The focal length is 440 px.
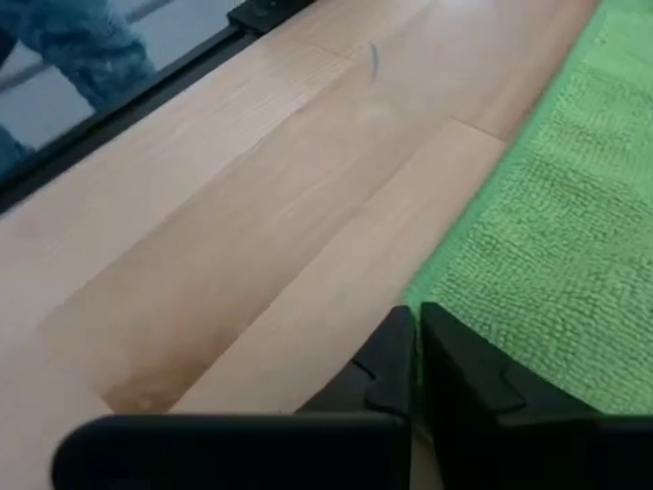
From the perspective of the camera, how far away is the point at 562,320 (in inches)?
3.77

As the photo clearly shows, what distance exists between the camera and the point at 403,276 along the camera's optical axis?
106 millimetres

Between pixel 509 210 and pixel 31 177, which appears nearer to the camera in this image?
pixel 509 210

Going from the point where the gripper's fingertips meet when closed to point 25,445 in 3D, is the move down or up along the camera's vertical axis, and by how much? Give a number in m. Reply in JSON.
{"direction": "down", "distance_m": 0.023}

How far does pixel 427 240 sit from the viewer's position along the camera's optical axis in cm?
11.0

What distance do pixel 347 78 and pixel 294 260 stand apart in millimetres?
67

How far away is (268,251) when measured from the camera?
114 mm

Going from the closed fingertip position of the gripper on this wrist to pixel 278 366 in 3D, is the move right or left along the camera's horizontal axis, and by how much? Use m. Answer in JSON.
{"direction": "left", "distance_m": 0.032}

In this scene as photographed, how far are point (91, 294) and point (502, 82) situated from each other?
0.13 m

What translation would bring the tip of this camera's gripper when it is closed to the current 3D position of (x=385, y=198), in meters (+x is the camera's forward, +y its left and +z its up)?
(0.011, 0.005, 0.032)

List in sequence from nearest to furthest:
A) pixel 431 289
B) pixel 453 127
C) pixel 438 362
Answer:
pixel 438 362
pixel 431 289
pixel 453 127

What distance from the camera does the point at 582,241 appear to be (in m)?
0.10

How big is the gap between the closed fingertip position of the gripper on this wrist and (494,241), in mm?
29

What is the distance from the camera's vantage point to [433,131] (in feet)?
0.42

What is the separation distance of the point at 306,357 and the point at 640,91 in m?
0.13

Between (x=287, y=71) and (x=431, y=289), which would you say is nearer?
(x=431, y=289)

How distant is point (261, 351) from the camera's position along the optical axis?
10.1cm

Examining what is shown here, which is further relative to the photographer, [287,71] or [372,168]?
[287,71]

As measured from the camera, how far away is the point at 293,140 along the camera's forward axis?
0.431 feet

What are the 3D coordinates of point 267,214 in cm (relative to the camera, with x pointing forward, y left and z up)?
(12.0, 1.5, 0.8)

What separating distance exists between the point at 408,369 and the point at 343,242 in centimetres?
4.8

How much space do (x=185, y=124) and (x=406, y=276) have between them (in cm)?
8.3

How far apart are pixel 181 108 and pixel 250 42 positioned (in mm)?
36

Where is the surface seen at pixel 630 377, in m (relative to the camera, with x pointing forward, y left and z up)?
(0.088, -0.065, -0.029)

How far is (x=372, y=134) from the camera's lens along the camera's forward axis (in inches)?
5.09

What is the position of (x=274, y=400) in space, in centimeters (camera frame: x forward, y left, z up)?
(9.6, 1.1, -3.3)

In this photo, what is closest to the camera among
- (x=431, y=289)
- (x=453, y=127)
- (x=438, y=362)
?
(x=438, y=362)
